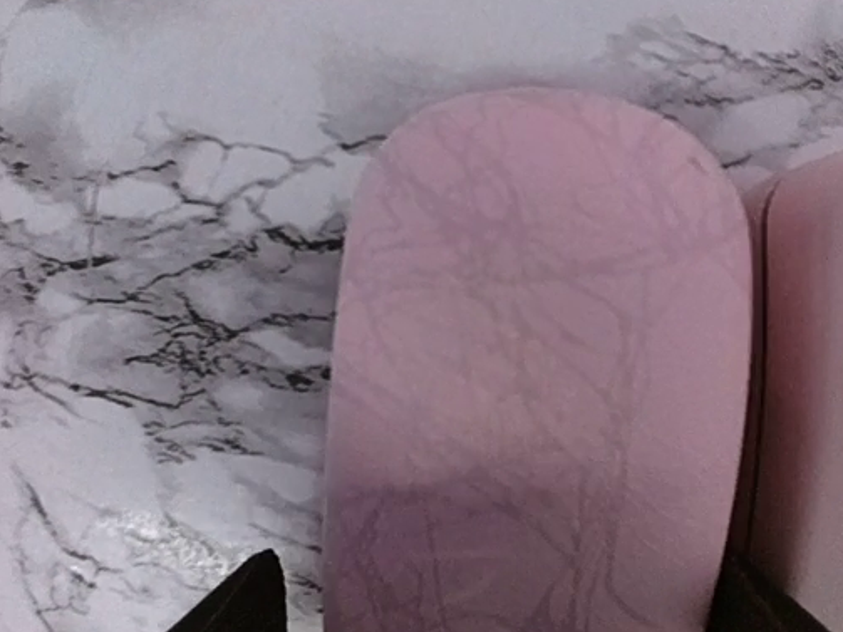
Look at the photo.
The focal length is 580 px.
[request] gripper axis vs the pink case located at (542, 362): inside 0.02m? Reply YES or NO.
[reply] NO
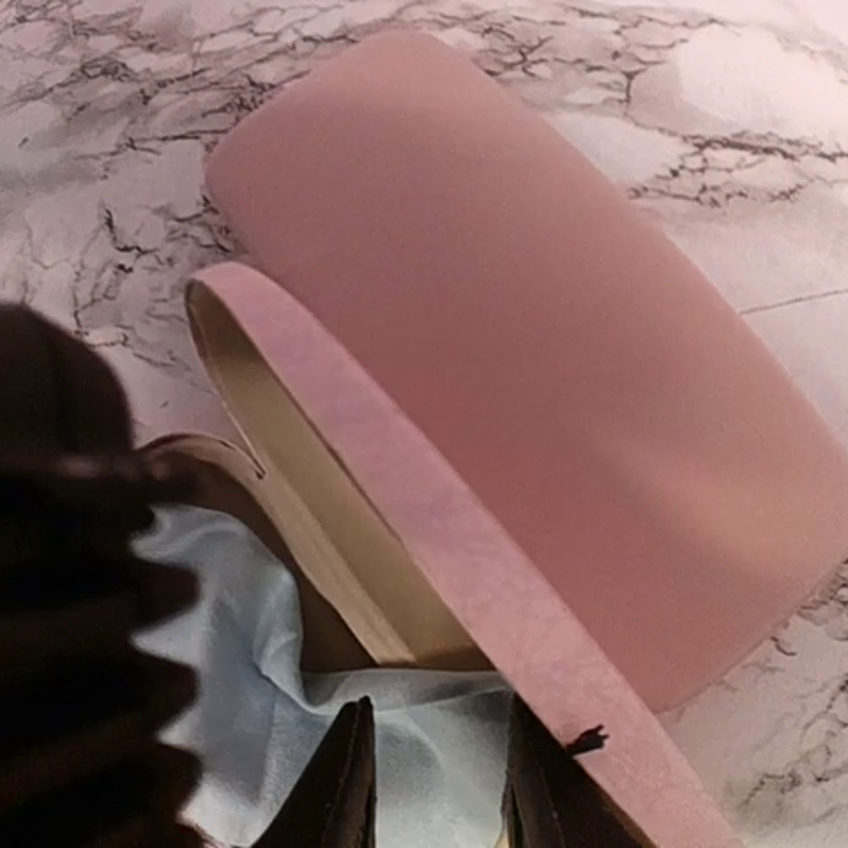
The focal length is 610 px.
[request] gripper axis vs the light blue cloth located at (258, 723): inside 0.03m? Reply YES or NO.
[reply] NO
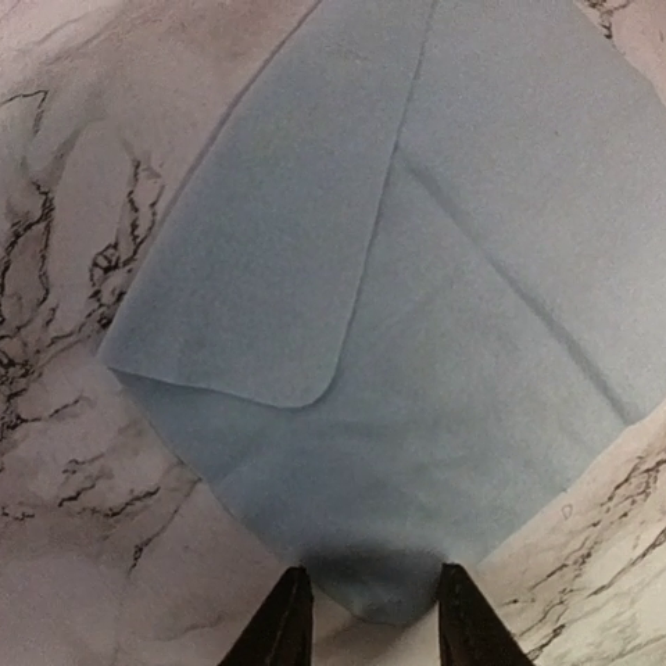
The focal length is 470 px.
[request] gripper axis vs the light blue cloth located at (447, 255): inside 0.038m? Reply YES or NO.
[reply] NO
